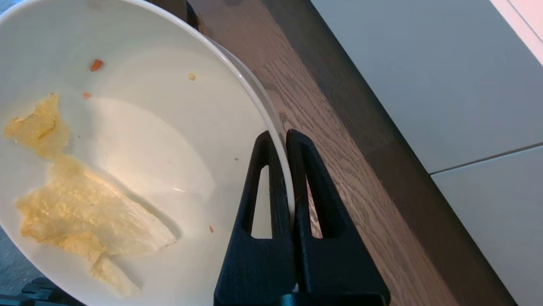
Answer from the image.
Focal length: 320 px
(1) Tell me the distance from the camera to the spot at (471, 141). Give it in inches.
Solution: 19.9 in
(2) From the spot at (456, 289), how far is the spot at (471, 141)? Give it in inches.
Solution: 15.0 in
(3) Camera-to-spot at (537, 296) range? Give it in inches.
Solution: 22.2 in
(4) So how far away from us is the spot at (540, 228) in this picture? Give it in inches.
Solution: 19.0 in
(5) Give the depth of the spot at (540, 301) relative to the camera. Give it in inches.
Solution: 22.2 in
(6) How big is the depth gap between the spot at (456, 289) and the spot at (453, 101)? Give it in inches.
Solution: 8.3 in
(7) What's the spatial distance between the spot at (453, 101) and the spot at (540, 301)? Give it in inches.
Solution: 15.0 in
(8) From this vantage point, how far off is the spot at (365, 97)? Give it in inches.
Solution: 30.7 in
